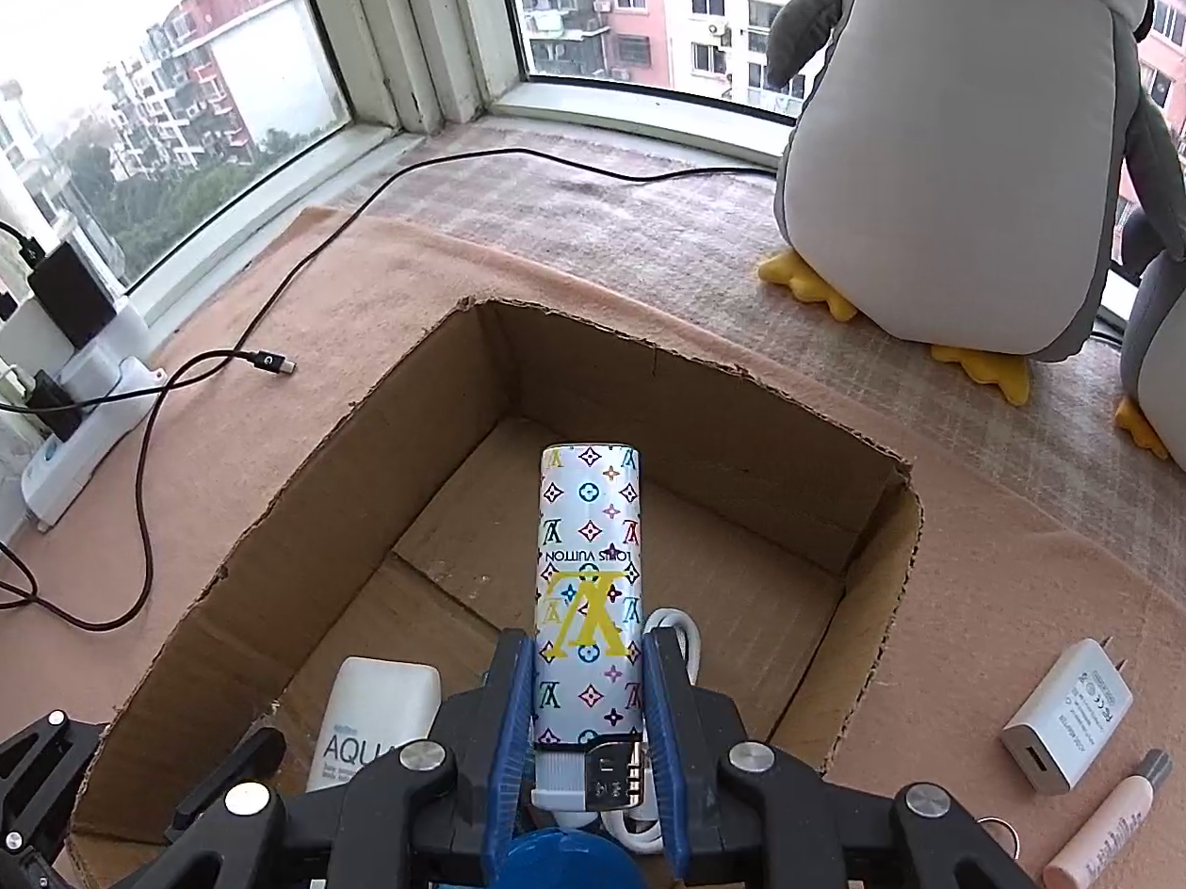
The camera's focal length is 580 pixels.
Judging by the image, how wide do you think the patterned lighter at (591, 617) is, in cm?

2.1 cm

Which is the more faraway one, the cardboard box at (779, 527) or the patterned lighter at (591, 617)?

the cardboard box

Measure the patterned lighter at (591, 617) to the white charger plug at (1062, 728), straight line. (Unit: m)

0.167 m

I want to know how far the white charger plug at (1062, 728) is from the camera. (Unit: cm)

13.4 cm

